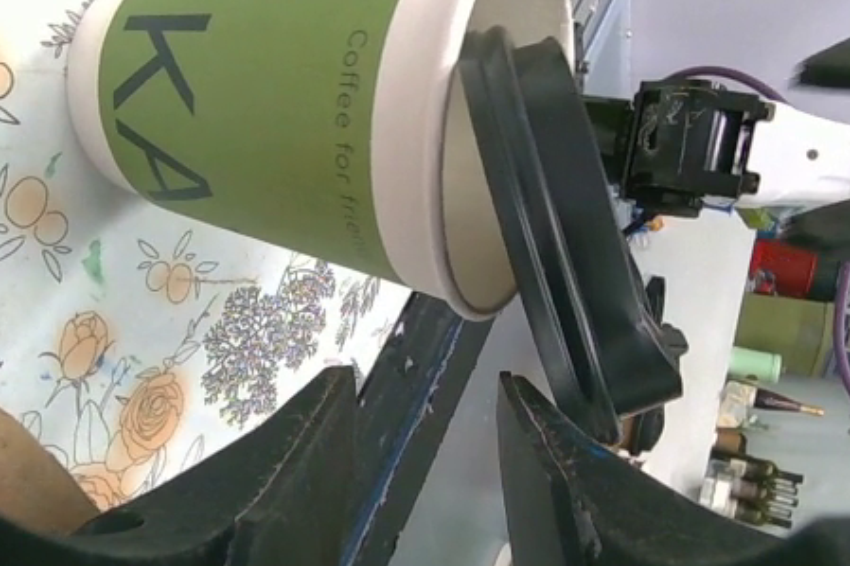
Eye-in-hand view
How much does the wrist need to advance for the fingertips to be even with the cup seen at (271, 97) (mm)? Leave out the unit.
45

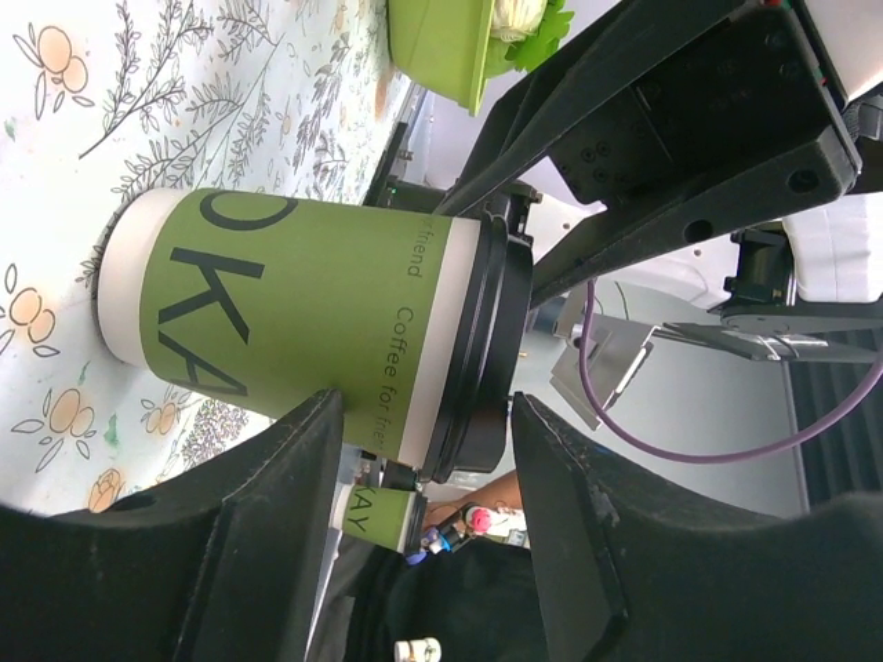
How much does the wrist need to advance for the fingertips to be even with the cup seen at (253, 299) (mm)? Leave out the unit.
19

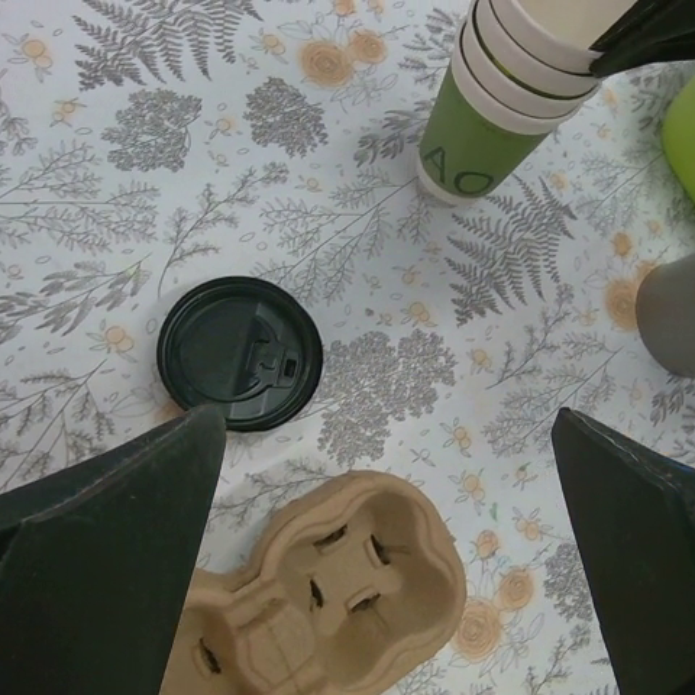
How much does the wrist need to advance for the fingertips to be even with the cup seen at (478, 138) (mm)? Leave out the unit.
246

